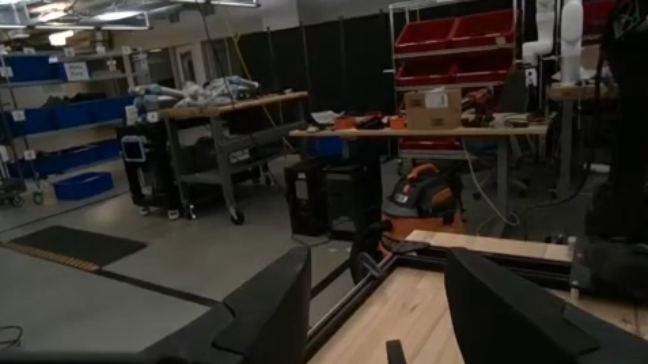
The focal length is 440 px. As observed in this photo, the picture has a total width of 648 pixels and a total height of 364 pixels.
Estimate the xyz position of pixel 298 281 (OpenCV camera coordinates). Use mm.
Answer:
(-5, 19, 84)

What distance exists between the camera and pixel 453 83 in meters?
3.555

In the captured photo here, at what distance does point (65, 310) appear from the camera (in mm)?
2490

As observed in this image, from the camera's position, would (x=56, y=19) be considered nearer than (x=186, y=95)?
No

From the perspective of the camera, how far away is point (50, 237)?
12.345 feet

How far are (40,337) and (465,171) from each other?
117.79 inches

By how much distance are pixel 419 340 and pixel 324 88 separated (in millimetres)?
4237

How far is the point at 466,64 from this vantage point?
11.590 feet

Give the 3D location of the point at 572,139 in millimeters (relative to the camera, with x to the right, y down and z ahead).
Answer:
(1480, -255, 2547)

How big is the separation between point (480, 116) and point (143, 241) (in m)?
2.644

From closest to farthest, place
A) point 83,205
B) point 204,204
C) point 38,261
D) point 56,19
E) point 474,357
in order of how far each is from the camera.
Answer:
point 474,357
point 38,261
point 204,204
point 83,205
point 56,19

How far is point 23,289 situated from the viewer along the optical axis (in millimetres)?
2813

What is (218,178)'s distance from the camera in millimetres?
3545

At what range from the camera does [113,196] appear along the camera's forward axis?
4862 millimetres

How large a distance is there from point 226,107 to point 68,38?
339.8 centimetres

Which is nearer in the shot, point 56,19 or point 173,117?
point 173,117

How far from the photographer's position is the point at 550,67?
7.777 ft

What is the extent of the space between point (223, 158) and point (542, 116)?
2.315 meters

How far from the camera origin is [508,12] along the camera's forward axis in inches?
134.15

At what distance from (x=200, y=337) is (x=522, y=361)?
52mm

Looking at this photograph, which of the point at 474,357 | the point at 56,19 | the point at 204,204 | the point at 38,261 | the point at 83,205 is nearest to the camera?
the point at 474,357

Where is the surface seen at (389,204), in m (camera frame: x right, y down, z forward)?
(0.358, 0.122, 2.386)

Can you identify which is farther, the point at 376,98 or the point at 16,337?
the point at 376,98
